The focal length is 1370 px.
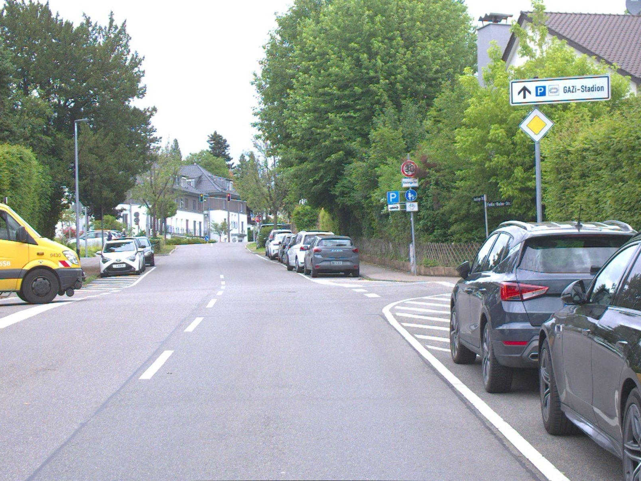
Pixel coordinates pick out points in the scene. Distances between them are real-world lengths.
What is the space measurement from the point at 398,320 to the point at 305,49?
48.6 m

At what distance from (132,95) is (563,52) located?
23173mm

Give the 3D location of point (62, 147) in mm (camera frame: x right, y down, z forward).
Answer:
(-11694, -4168, 62021)

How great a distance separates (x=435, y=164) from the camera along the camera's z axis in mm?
48753

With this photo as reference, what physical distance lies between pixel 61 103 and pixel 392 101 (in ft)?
58.2

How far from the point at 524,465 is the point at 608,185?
46.7 feet

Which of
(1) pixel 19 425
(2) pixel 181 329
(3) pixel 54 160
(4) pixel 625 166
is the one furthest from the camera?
(3) pixel 54 160

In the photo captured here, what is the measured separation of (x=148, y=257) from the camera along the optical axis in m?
55.2

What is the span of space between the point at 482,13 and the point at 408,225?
20.1 metres

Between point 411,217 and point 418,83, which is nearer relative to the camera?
point 411,217

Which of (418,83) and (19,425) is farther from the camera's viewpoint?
(418,83)

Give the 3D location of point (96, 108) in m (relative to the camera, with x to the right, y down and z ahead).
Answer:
(-10.03, -5.88, 61.32)

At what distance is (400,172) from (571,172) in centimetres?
2668

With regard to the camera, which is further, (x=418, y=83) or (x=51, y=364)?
(x=418, y=83)

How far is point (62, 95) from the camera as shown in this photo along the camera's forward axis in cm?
5978

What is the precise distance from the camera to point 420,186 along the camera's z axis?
166 feet

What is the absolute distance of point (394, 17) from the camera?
207 ft

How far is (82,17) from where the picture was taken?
204 ft

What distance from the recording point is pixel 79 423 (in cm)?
1064

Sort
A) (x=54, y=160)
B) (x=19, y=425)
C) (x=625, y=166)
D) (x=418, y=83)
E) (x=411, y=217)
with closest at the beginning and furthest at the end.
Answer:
1. (x=19, y=425)
2. (x=625, y=166)
3. (x=411, y=217)
4. (x=54, y=160)
5. (x=418, y=83)

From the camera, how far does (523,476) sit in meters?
8.48

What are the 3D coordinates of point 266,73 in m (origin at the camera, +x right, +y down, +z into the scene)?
(-2.83, -8.67, 71.88)

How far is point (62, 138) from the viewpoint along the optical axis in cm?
5976
